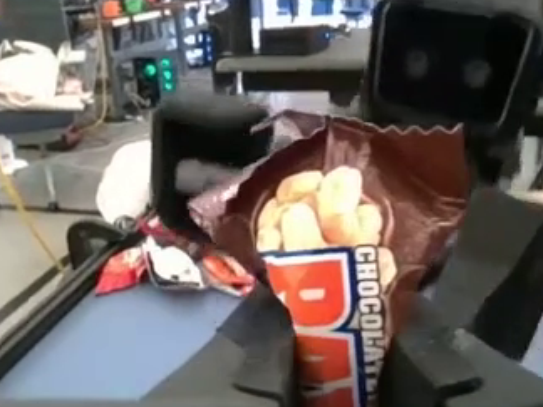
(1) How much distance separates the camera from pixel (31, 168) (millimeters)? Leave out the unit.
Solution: 3529
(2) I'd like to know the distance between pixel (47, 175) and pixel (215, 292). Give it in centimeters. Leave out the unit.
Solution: 304.8
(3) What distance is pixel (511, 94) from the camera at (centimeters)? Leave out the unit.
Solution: 16.5
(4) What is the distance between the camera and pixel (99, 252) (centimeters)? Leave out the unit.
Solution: 61.2
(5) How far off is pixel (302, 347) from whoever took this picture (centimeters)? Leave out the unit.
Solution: 7.9
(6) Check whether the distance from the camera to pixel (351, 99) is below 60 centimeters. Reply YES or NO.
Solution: NO
